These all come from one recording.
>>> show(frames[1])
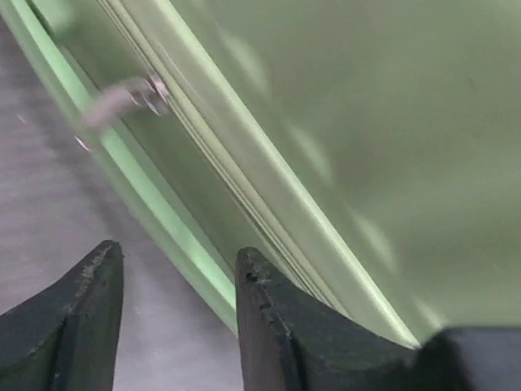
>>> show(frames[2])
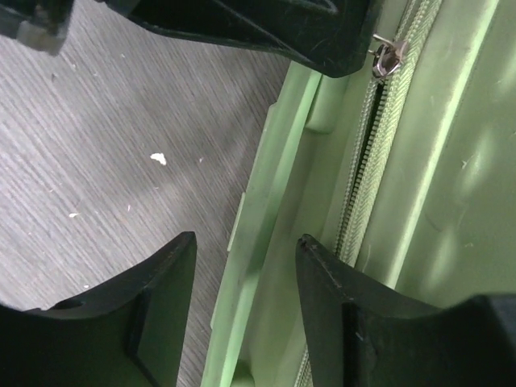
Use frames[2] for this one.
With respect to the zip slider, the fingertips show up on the left side of the frame.
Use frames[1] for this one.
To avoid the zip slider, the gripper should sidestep right.
